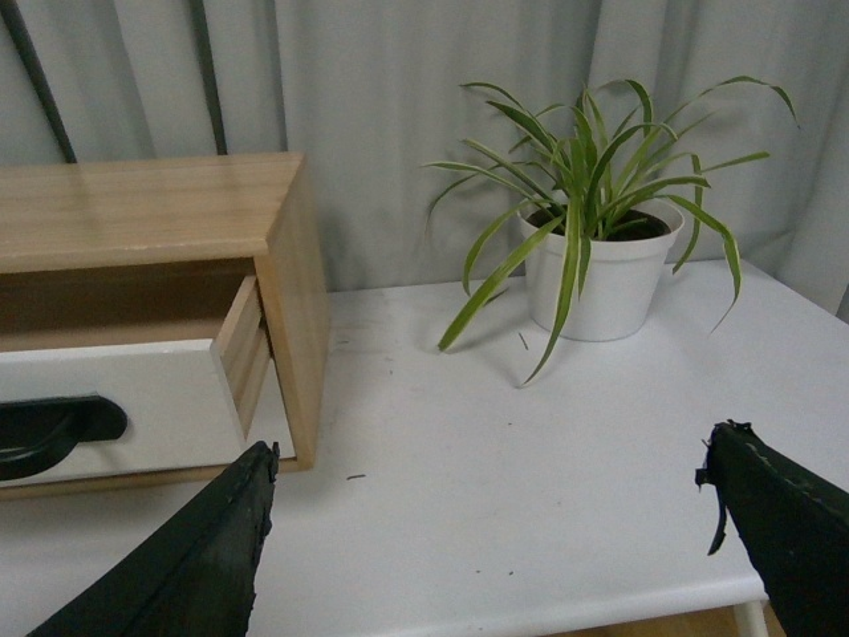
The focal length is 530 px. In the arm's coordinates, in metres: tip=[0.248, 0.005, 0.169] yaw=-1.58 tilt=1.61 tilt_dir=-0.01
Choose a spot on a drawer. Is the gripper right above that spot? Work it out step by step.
Drawer: at (133, 398)
Going straight down, the gripper lands: below the image
Error right in the image: about -0.159 m
Error up in the image: about 0.140 m
Image right, in the arm's axes = (cos(yaw), sin(yaw)) = (cos(-1.58), sin(-1.58)) = (-0.009, -1.000)
Image up, in the arm's axes = (-sin(yaw), cos(yaw)) = (1.000, -0.009)
Move = error right * image right + error up * image up = -0.159 * (-0.009, -1.000) + 0.140 * (1.000, -0.009) = (0.141, 0.158) m
Goal = tip + move = (0.248, 0.005) + (0.141, 0.158) = (0.389, 0.163) m
Distance to move = sqrt(0.141^2 + 0.158^2) = 0.212 m
Lined up (within 0.02 m)? 0.212 >= 0.02, so no
